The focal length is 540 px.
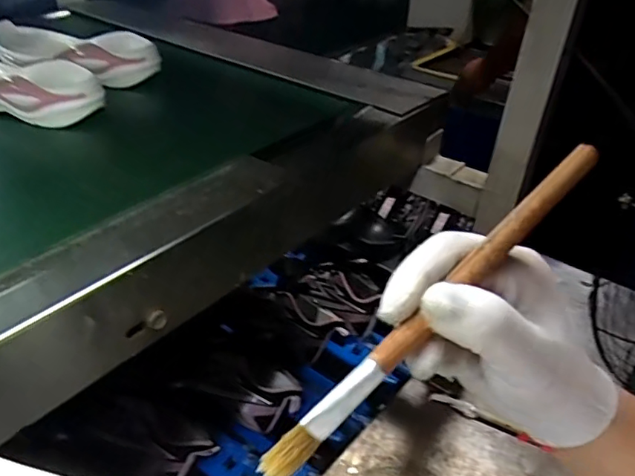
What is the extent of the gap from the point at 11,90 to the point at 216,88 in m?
0.23

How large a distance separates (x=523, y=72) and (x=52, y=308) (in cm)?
49.1

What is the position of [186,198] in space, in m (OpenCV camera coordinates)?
(-0.107, -0.032, 0.438)

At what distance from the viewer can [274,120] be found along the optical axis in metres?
0.62

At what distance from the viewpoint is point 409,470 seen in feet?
2.16

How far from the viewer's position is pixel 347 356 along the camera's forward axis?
2.931ft

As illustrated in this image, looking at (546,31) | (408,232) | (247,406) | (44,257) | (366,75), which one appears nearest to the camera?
(44,257)

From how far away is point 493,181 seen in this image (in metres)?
0.64

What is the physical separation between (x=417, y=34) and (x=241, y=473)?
226.6 cm

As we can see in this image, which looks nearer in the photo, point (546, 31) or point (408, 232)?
point (546, 31)

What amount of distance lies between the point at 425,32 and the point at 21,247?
241.6cm

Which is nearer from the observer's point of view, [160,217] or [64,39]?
[160,217]

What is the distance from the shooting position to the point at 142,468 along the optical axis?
0.65m

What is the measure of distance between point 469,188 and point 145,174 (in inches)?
14.38

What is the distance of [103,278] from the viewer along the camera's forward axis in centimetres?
34.2

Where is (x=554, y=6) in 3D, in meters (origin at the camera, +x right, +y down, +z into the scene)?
(0.211, -0.206, 0.501)

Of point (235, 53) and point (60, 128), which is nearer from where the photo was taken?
point (60, 128)

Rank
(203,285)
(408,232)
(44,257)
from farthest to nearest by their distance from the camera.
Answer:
1. (408,232)
2. (203,285)
3. (44,257)

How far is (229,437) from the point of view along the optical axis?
720mm

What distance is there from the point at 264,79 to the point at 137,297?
1.308 feet

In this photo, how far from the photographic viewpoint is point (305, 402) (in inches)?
30.17

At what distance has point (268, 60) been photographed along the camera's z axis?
71.8 centimetres

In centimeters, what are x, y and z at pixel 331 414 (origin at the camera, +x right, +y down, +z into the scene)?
(0.6, 7.5, 22.5)
